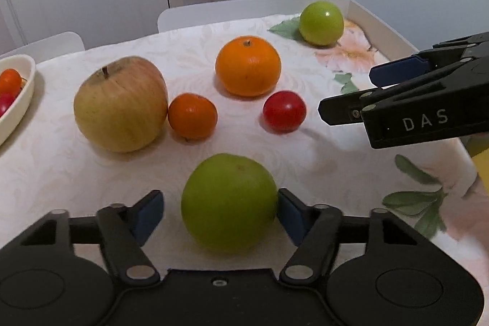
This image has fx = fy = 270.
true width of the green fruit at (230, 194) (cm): 4
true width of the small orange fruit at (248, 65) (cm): 6
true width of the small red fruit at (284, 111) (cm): 3
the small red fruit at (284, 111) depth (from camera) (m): 0.19
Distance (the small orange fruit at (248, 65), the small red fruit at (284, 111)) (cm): 5
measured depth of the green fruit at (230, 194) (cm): 12
